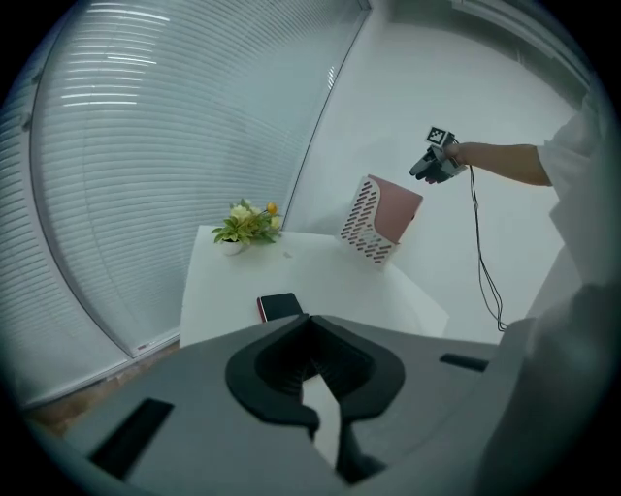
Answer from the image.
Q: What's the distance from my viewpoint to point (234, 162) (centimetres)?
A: 51.3 centimetres
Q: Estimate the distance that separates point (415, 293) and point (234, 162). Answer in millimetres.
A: 915 millimetres
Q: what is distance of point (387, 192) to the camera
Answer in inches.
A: 20.2 inches
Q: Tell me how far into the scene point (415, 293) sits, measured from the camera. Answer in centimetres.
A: 50.6 centimetres
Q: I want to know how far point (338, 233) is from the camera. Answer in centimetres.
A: 68.4 centimetres
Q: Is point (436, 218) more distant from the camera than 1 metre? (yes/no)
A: No
